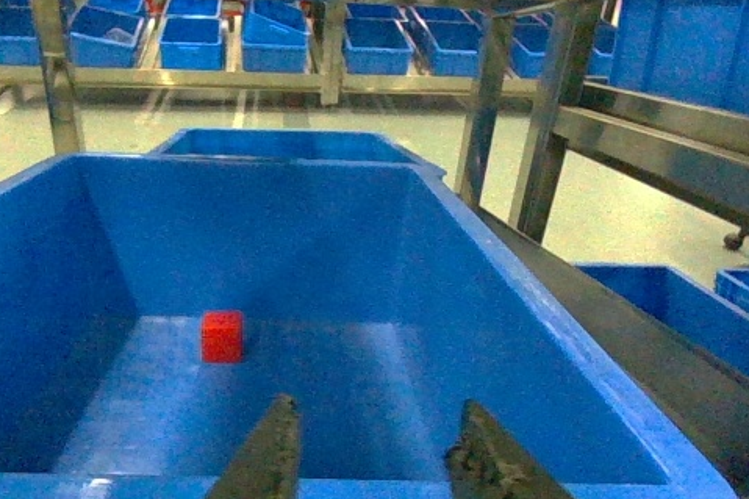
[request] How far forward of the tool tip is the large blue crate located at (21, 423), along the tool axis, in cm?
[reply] 27.0 cm.
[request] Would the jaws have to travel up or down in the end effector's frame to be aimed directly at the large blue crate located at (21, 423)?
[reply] Down.
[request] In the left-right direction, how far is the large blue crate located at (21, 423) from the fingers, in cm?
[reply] Left: 23.4 cm.
